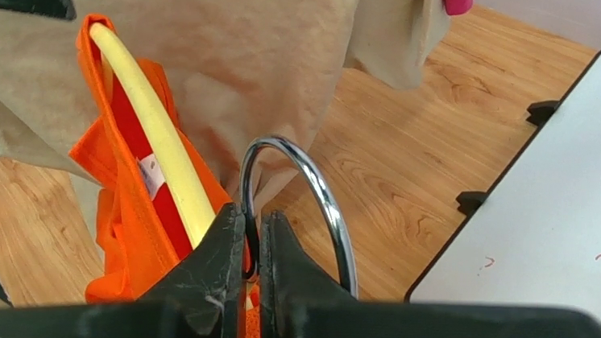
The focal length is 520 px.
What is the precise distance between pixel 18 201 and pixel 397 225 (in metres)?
0.46

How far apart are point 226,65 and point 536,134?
0.34 meters

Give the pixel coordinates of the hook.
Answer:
[329, 206]

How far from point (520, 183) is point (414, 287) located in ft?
0.48

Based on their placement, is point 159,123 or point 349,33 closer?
point 159,123

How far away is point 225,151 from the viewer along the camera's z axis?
0.47 metres

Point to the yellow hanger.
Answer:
(148,133)

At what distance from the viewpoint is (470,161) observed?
0.59m

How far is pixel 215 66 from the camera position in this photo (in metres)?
0.42

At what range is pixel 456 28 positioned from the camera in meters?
0.72

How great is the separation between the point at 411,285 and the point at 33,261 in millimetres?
415

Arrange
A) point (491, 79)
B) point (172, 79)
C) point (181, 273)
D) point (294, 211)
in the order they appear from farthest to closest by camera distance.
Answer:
point (491, 79) > point (294, 211) > point (172, 79) > point (181, 273)

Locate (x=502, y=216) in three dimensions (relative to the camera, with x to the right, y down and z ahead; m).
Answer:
(0.183, 0.043, 0.491)

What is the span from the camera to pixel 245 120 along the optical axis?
1.523 feet

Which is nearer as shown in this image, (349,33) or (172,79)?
(349,33)

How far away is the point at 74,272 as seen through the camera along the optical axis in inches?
21.86

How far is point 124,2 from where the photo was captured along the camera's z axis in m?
0.37

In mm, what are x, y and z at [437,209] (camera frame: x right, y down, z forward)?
(142, 42, 555)

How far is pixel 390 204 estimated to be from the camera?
56.4 cm
